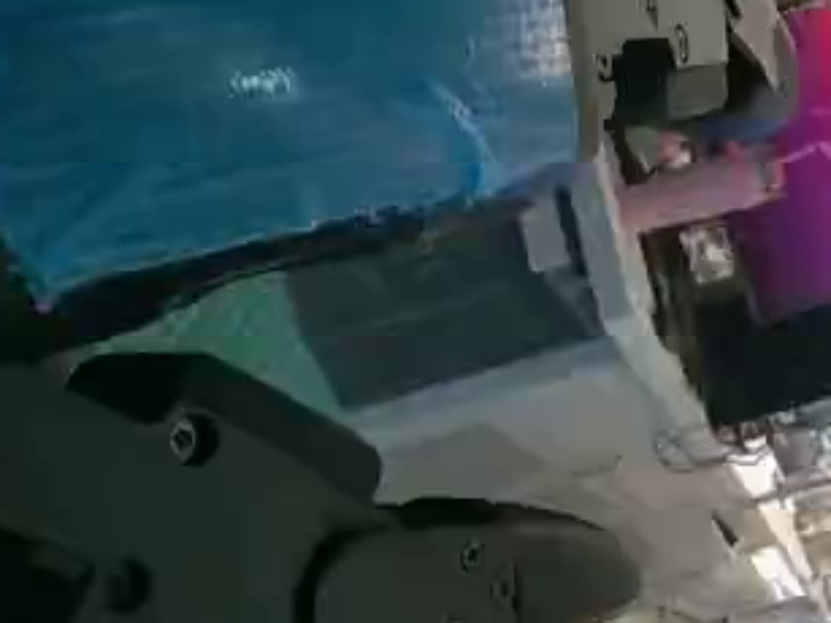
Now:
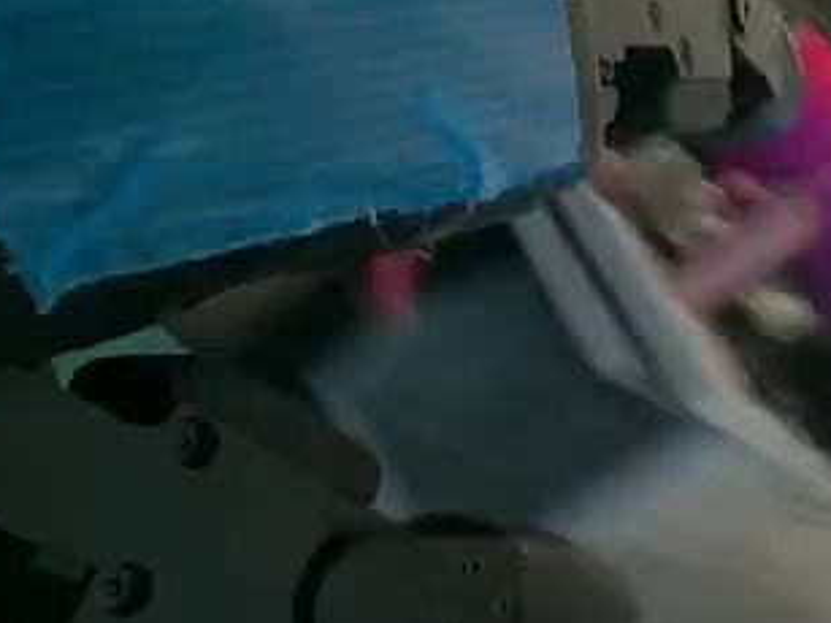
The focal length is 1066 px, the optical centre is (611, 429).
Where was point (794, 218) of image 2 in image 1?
[758, 179]
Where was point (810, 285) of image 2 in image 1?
[750, 250]
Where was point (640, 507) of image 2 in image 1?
[523, 402]
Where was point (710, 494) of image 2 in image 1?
[592, 411]
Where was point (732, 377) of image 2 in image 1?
[650, 311]
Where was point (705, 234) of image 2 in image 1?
[668, 164]
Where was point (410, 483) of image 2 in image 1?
[309, 305]
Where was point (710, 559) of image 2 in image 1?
[571, 471]
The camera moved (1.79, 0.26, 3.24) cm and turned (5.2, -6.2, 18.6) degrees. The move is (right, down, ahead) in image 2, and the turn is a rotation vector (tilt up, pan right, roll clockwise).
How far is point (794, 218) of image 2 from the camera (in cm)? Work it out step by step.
In image 1: (758, 179)
Lens distortion: small
With the camera's turn undone = (758, 179) rotated by (-5.2, 6.2, -18.6) degrees = (799, 222)
Parallax in x = 799 - 794 = 5 px, too small to triangulate
Depth: about 168.7 cm
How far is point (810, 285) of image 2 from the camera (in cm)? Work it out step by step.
In image 1: (750, 250)
Lens distortion: small
With the camera's turn undone = (750, 250) rotated by (-5.2, 6.2, -18.6) degrees = (815, 291)
Parallax in y = 291 - 285 = 6 px, too small to triangulate
Depth: about 200.8 cm
